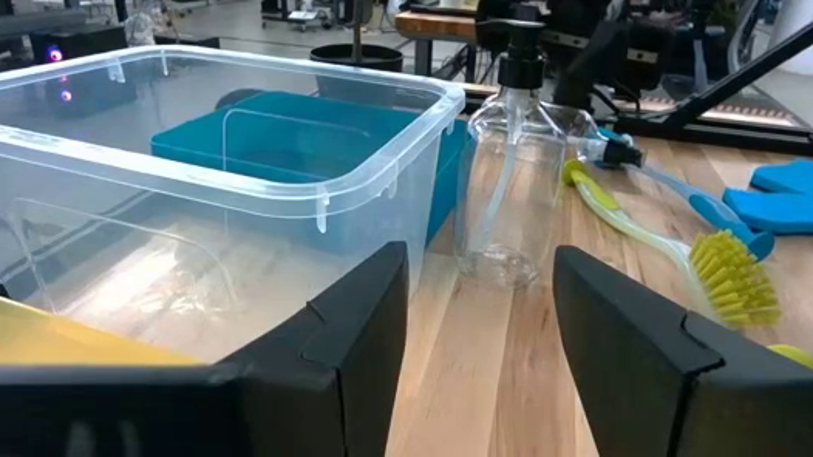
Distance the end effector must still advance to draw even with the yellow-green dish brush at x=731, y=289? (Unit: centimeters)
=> 20.2 cm
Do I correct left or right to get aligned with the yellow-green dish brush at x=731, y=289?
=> right
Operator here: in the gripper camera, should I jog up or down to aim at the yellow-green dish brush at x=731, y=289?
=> down
